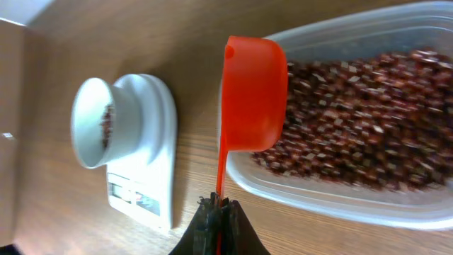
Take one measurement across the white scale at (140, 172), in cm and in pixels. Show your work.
True span ≈ 22.2 cm
Edge pixels: (138, 221), (145, 74)
Apparent span = √((145 − 138)² + (221 − 74)²) = 147 px
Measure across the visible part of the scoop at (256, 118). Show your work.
True span ≈ 2.8 cm
Edge pixels: (221, 116), (283, 120)
Apparent span = √((283 − 221)² + (120 − 116)²) = 62 px
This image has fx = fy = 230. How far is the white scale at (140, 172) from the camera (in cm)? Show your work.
Distance from the camera = focal length × true span / apparent span = 230 × 22.2 / 147 = 34.7 cm
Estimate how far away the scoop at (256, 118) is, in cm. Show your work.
Distance from the camera = focal length × true span / apparent span = 230 × 2.8 / 62 = 10.4 cm
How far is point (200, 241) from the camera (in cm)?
6.0
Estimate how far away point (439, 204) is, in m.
0.113
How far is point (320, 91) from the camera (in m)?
0.172
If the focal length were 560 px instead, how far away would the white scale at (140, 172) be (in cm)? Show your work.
Distance from the camera = focal length × true span / apparent span = 560 × 22.2 / 147 = 84.6 cm
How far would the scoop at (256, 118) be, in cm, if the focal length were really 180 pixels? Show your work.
Distance from the camera = focal length × true span / apparent span = 180 × 2.8 / 62 = 8.1 cm
